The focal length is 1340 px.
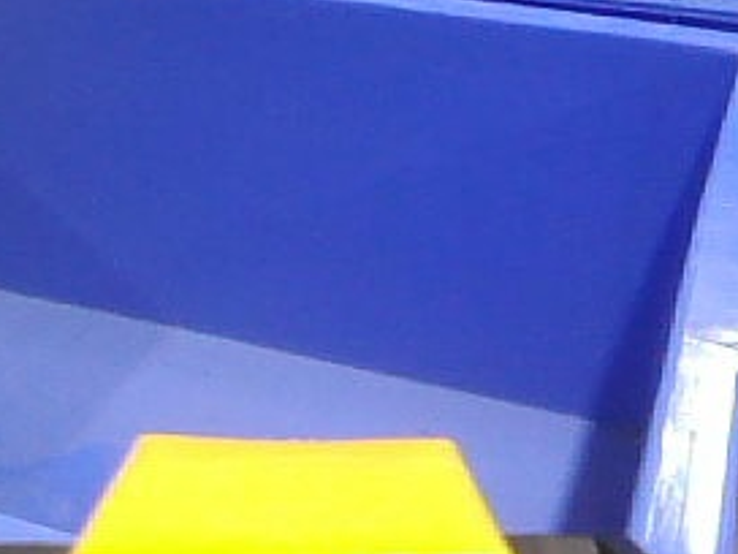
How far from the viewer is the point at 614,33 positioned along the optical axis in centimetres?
50.0

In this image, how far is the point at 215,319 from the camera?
1.978 feet

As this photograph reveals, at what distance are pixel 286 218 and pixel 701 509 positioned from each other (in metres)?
0.342

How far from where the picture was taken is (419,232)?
0.555 m

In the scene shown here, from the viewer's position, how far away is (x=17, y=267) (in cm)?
62.5

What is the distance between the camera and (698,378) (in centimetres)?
28.9

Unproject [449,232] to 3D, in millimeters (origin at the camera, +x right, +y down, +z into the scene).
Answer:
(33, -18, 551)

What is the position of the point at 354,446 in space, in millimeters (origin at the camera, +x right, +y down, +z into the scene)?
(-1, 15, 120)

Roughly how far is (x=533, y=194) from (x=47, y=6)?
0.717 ft

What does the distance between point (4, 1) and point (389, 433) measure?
246 millimetres

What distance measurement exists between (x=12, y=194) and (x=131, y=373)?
0.347 feet

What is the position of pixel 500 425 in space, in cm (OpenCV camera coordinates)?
(5.4, 6.1, 55.7)

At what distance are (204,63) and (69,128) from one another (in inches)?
2.96

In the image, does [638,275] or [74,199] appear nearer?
[638,275]

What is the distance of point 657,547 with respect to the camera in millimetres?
239

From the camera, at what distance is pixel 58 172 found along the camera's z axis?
0.596m

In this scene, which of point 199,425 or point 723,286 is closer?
point 723,286

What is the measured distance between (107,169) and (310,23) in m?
0.120

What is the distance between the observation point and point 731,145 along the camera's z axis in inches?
15.96

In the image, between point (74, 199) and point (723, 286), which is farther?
point (74, 199)

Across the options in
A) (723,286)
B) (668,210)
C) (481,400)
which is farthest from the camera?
(481,400)

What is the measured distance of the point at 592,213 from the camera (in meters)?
0.528

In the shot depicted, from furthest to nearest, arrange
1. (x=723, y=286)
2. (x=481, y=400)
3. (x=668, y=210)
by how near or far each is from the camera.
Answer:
1. (x=481, y=400)
2. (x=668, y=210)
3. (x=723, y=286)
